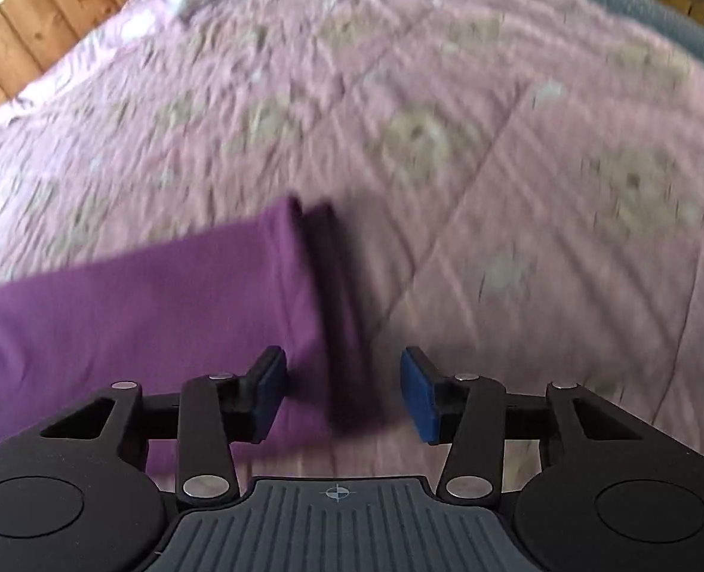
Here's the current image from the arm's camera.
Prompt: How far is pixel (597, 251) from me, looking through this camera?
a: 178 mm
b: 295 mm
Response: a

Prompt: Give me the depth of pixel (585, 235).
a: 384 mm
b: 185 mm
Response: b

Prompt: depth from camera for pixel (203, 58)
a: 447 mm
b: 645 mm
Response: a

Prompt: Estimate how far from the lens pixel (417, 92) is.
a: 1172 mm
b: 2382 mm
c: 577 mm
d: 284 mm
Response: d

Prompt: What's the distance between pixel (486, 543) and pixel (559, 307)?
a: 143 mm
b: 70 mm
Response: a

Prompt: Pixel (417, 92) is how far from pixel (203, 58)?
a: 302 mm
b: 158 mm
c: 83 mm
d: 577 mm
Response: a

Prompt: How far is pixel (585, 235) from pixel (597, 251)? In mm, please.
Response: 10 mm.

